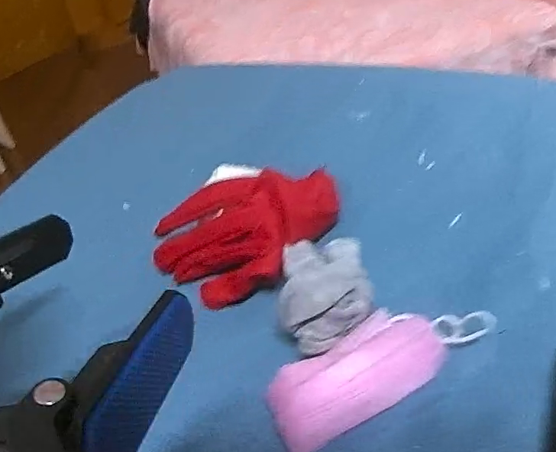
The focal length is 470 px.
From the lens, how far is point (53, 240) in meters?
0.177

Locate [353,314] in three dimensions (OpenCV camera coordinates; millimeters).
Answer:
(37, 45, 235)

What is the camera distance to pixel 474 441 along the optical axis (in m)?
0.183

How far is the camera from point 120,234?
0.374 meters

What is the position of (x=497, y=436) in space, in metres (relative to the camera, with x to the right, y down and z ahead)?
(0.092, 0.099, 0.180)

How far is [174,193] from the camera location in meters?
0.398

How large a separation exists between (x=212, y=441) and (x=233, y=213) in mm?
140

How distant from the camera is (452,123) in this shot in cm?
37.2

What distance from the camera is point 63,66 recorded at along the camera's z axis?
9.616ft

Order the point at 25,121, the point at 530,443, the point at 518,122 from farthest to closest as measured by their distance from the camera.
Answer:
the point at 25,121
the point at 518,122
the point at 530,443

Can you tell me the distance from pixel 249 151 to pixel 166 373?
1.086 ft

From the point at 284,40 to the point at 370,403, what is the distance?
669mm

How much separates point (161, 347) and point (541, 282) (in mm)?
215

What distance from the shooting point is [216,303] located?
0.948ft

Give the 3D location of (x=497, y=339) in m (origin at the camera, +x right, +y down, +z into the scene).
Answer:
(0.109, 0.061, 0.217)

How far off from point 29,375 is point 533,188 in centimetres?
37.5

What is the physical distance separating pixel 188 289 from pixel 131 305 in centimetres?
4.3

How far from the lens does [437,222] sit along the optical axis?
0.959 ft

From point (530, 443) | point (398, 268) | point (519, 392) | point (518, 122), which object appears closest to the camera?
point (530, 443)

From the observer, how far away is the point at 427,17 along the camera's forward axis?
2.365 feet

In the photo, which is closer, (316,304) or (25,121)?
(316,304)

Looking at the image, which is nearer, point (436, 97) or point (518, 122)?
point (518, 122)
